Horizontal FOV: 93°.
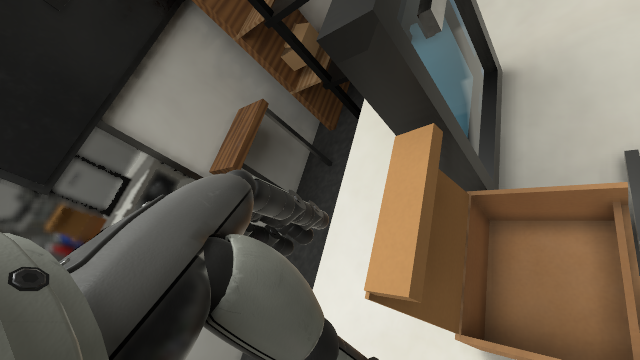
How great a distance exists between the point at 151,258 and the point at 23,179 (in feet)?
5.26

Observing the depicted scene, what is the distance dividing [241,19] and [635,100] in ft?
6.05

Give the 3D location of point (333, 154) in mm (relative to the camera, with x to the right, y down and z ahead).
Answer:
(100, -190, 2254)

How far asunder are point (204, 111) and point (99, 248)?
1.94 metres

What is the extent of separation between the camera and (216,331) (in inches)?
2.89

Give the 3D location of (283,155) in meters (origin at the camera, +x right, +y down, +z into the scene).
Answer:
(-0.272, -0.183, 2.262)

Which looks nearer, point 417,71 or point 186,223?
point 186,223

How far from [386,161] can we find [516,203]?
15.24 inches

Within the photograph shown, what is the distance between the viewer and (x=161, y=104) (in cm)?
165.3

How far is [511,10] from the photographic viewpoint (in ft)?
2.73

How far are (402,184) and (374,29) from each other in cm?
17.8

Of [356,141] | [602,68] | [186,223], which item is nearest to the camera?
[186,223]

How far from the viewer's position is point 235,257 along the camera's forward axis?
74 millimetres

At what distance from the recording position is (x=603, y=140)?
0.54m

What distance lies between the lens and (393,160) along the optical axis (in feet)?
1.32

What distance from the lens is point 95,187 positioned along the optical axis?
137.4 centimetres

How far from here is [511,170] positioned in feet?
2.04

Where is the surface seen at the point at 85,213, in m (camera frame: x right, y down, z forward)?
(-1.036, 0.148, 1.339)

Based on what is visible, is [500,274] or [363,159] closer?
[500,274]

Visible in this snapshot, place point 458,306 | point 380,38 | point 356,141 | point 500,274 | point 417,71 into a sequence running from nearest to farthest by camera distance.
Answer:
point 380,38
point 417,71
point 458,306
point 500,274
point 356,141

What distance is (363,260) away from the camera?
2.451ft

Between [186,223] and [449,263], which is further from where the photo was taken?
[449,263]

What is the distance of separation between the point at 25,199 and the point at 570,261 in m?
1.73
